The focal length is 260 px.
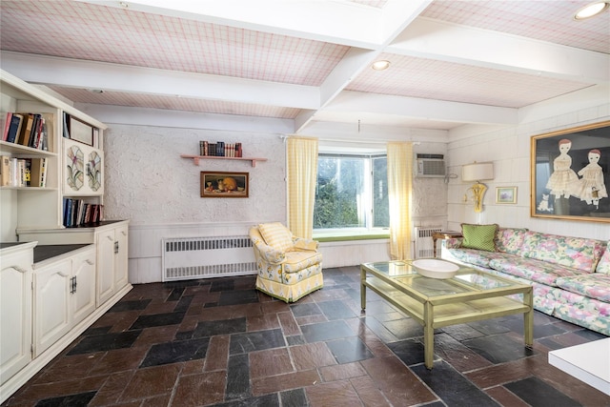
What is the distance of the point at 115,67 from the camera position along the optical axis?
7.68 ft

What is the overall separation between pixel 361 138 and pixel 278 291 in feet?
9.11

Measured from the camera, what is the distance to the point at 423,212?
4.69 meters

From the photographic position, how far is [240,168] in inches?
153

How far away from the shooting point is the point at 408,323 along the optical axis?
2.46 m

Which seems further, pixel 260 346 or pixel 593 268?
pixel 593 268

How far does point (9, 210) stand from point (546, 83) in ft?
17.4

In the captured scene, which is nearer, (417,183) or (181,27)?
(181,27)

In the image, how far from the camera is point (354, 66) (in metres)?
2.03

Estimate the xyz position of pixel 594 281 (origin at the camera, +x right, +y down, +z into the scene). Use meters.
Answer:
(2.58, 0.70, 2.32)

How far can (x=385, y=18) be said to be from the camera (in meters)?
1.64

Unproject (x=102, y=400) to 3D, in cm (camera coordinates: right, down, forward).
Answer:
(-120, 117, 154)

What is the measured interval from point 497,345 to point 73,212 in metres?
4.10

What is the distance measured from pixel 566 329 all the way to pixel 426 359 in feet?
5.04

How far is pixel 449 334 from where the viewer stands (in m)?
2.27

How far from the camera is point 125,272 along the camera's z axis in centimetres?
324

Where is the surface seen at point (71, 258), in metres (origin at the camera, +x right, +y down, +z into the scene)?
(-1.97, 0.47, 2.19)

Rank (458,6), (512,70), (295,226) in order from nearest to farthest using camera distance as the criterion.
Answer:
1. (458,6)
2. (512,70)
3. (295,226)

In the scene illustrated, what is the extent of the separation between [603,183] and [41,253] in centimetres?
535

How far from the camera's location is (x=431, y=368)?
71.4 inches

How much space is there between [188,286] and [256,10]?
3.21m

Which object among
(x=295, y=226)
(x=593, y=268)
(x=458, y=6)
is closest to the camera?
(x=458, y=6)

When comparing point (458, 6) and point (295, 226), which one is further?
point (295, 226)
